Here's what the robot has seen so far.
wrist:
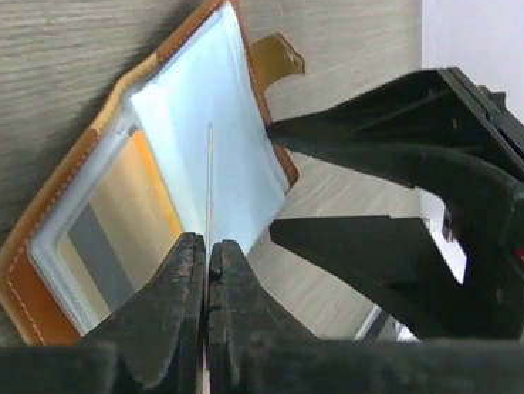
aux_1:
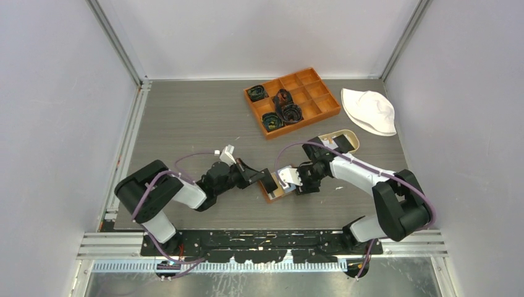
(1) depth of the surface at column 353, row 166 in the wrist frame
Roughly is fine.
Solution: Approx. 253mm.
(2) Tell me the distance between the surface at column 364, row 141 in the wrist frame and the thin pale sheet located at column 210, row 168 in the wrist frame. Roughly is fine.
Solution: Approx. 65mm.
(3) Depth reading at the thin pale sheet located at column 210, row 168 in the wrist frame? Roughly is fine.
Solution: Approx. 237mm.
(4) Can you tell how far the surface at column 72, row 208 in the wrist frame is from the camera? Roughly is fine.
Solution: Approx. 171mm.
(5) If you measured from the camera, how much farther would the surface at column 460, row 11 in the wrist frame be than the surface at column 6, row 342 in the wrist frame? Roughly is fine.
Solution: Approx. 487mm.
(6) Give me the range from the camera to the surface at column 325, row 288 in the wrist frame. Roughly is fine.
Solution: Approx. 409mm.
